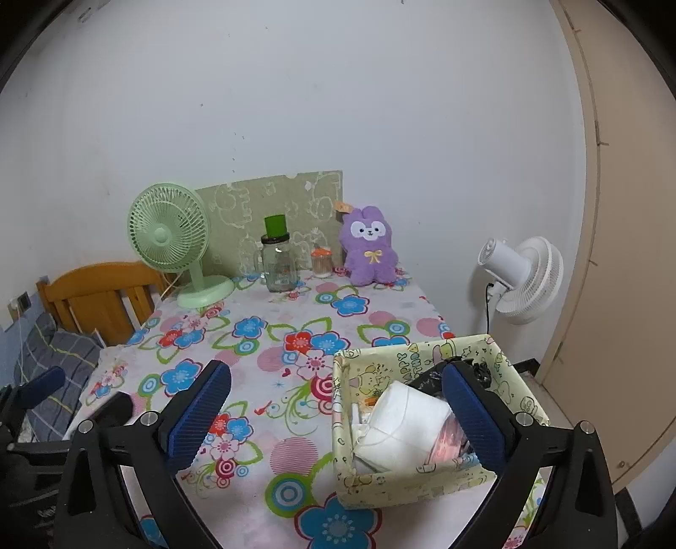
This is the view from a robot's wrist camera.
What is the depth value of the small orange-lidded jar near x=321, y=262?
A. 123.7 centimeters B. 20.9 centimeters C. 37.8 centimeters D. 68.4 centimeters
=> D.
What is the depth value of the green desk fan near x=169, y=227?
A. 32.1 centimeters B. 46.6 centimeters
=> B.
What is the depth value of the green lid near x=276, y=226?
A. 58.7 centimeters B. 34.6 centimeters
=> A.
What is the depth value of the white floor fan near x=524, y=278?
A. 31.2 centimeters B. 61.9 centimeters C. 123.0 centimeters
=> B.
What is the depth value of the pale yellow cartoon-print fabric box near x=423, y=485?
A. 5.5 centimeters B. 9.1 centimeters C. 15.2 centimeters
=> C.
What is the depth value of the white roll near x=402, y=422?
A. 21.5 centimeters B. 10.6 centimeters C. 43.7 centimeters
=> A.
